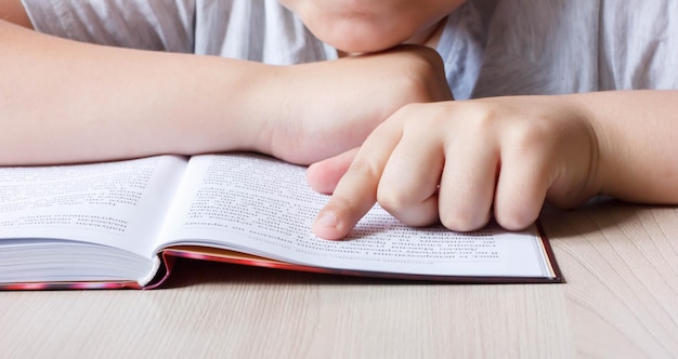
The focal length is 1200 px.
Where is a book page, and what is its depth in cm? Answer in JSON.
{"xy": [291, 209], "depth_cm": 45.2}
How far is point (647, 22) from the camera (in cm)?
60.8
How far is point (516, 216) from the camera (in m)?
0.431
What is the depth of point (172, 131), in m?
0.517
